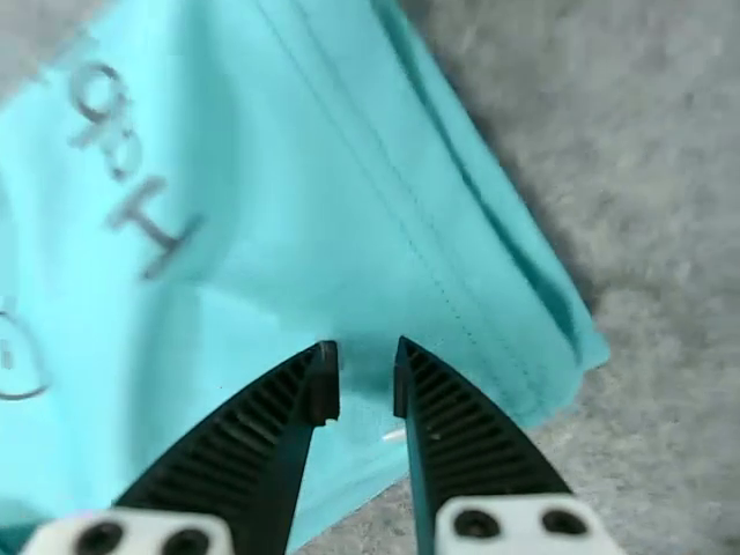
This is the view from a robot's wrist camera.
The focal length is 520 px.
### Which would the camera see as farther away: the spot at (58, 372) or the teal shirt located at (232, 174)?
The spot at (58, 372)

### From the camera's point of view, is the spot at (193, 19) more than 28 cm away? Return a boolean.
False

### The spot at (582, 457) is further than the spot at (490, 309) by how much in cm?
3.3 cm

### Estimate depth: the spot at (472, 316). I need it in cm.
14.3 cm

